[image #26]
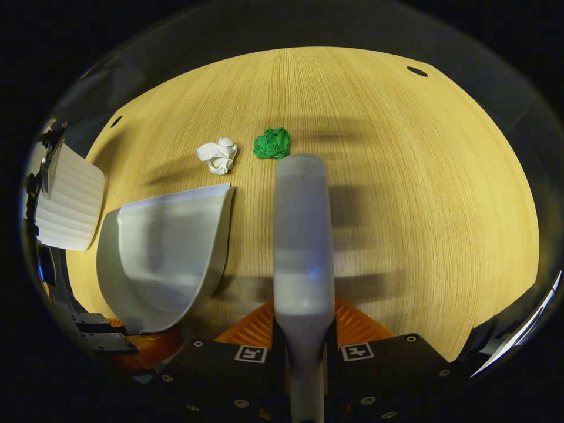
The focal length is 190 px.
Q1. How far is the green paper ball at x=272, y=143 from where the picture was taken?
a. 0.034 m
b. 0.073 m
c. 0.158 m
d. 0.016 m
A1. c.

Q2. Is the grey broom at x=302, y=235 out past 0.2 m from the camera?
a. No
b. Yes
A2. a.

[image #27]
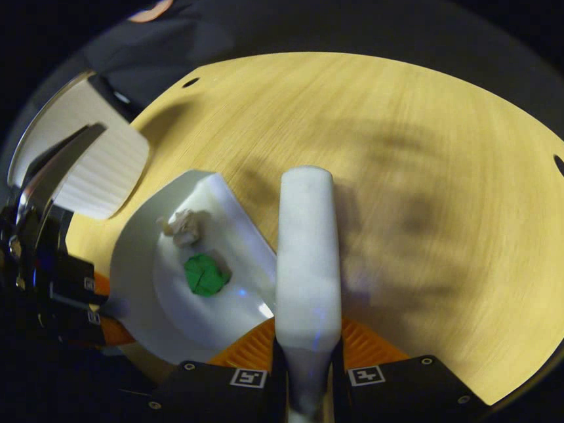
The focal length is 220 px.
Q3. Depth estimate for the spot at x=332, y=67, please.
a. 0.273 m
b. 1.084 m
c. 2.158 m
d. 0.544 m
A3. a.

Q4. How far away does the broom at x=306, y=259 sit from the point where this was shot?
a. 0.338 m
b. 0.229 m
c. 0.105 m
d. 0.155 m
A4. c.

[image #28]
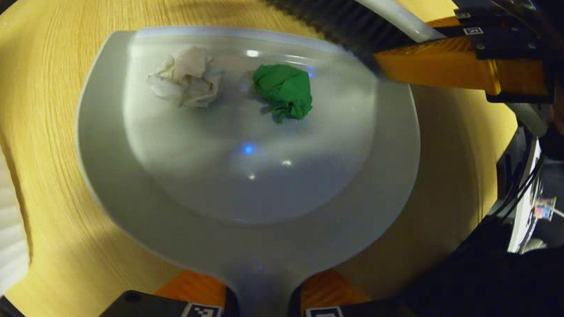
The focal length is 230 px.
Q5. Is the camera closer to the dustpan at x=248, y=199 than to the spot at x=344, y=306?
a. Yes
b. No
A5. b.

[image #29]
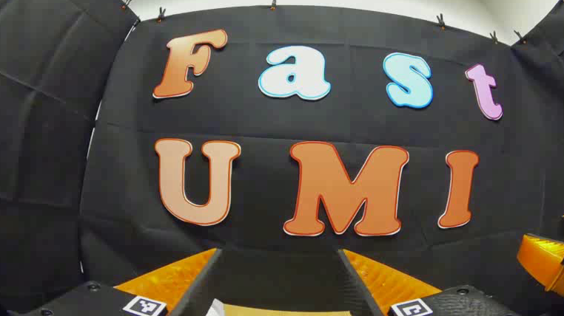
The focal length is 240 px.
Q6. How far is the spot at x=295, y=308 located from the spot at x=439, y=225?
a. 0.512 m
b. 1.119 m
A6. a.

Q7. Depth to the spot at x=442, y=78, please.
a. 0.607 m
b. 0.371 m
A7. a.

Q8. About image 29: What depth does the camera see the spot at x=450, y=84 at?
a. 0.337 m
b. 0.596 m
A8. b.

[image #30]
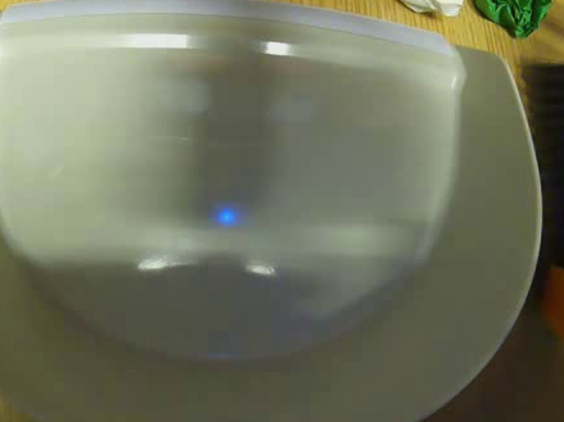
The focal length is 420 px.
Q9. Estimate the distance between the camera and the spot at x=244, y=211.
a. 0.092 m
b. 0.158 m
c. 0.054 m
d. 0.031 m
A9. b.

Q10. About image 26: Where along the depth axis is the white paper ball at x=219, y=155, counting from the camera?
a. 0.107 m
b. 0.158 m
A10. b.

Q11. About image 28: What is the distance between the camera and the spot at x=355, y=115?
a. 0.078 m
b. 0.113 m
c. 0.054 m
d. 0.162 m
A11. d.

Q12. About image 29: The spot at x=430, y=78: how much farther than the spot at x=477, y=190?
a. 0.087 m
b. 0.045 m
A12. a.

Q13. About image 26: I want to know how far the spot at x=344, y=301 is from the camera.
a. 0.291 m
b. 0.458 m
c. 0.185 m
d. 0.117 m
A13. d.

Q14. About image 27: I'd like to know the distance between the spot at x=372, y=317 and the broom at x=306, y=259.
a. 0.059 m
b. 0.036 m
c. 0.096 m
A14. c.

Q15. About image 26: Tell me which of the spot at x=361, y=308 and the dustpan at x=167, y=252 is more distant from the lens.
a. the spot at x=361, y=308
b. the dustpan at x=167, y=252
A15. b.

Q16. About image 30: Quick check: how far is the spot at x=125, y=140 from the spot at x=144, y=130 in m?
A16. 0.009 m.

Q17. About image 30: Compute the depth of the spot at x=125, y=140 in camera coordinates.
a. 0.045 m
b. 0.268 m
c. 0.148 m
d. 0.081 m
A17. c.

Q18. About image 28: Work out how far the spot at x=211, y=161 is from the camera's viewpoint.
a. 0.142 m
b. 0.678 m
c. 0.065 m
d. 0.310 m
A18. a.

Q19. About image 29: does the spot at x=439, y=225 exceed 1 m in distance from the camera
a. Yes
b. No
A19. b.

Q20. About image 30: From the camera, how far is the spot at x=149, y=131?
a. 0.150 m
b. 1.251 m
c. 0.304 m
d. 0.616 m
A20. a.

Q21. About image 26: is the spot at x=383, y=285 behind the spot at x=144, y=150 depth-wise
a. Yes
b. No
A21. b.

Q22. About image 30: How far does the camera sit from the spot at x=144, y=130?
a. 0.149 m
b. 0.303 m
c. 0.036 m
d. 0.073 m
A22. a.

